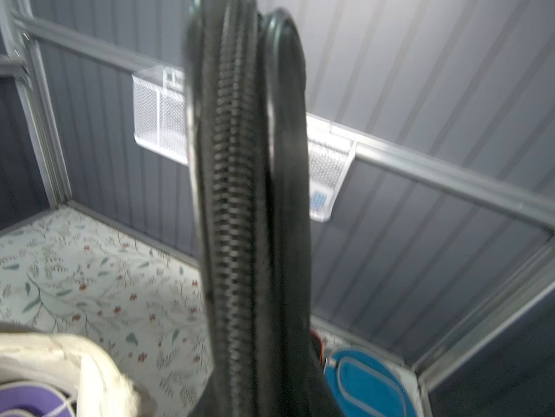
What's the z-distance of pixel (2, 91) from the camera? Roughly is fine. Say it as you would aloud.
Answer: fifty-five centimetres
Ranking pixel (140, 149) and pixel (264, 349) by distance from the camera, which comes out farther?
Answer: pixel (140, 149)
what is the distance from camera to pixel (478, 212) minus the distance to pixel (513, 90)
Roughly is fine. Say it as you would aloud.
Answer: eight centimetres
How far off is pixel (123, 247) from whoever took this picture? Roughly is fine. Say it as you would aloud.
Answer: sixty-seven centimetres
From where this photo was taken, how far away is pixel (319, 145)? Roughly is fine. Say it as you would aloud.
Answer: thirty-nine centimetres
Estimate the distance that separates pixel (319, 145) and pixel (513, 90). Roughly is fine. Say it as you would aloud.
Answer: twenty-eight centimetres
